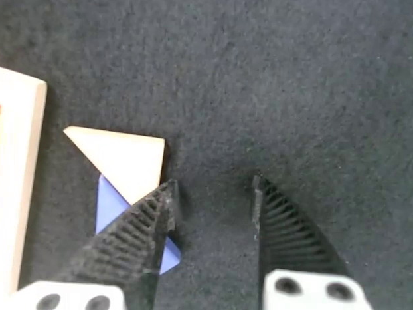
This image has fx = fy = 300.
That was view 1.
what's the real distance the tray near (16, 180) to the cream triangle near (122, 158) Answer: Approx. 1.6 inches.
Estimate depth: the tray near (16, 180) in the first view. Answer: Approx. 4.4 inches.
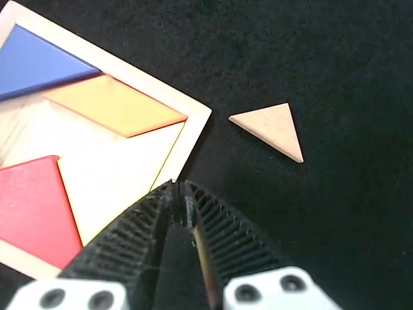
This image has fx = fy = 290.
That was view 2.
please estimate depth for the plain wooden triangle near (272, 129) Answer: Approx. 6.6 inches.
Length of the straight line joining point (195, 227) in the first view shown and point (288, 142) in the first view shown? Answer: Approx. 2.0 inches.
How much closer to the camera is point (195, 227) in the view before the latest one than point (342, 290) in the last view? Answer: 1.7 inches.
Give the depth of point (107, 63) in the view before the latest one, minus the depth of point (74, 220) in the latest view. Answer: -2.0 inches.
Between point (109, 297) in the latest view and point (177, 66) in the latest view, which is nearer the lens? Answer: Point (109, 297) in the latest view.
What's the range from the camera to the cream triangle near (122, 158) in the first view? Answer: Approx. 4.4 inches.
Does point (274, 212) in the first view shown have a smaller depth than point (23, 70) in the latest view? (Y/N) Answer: Y.
